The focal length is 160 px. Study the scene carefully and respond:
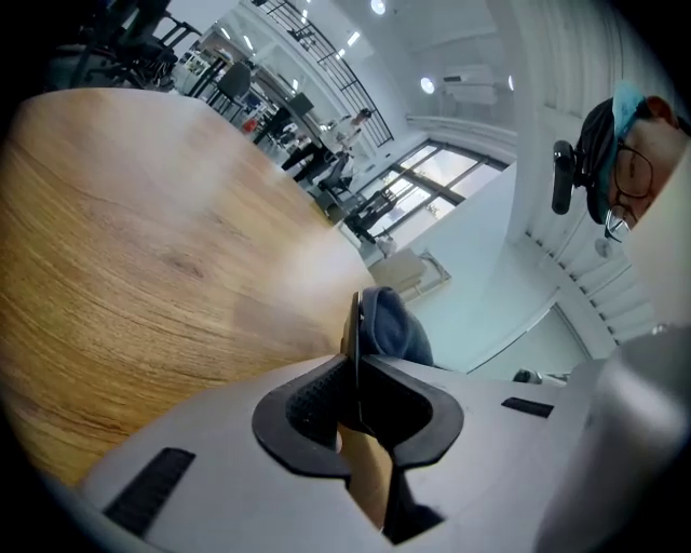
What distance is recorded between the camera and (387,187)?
445.5 centimetres

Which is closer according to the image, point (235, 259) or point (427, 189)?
point (235, 259)

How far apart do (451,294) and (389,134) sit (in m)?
5.939

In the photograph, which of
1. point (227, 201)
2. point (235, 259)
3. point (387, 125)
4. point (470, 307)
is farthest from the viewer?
point (387, 125)

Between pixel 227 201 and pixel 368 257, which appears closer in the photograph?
pixel 227 201

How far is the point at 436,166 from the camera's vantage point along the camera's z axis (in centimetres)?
383.8

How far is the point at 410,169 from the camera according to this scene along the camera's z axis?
4.258 m

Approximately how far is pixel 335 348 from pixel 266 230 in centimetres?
21.1

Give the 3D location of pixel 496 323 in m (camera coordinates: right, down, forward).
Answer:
(1.994, 0.666, 1.731)

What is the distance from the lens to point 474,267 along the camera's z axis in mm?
2179

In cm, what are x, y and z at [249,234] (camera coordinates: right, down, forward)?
(-13.8, -5.5, 20.4)

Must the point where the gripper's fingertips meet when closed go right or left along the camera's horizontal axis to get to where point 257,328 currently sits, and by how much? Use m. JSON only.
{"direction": "left", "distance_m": 0.091}

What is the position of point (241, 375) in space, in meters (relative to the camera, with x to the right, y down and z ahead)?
(-0.078, 0.073, 0.095)

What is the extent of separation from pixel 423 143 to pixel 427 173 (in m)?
1.860

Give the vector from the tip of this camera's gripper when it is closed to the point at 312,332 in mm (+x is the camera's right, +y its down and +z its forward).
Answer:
(-54, 18, 84)

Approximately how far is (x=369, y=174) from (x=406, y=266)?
379.6 centimetres

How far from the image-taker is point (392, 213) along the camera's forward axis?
156.56 inches

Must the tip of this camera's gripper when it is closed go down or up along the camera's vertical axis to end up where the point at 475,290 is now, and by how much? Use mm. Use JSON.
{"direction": "down", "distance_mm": 174}

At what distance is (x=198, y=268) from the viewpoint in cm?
11.3

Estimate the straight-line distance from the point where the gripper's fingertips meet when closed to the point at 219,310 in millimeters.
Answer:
116

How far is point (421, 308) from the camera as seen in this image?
2400 mm

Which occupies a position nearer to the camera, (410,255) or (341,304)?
(341,304)

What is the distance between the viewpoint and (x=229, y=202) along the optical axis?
0.201 m

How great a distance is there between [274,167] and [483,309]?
272.4cm

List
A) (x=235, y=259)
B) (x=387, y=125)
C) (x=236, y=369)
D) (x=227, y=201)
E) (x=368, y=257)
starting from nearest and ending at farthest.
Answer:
(x=236, y=369) → (x=235, y=259) → (x=227, y=201) → (x=368, y=257) → (x=387, y=125)

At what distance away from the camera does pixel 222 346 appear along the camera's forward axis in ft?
0.318

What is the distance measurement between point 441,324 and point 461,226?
5.812ft
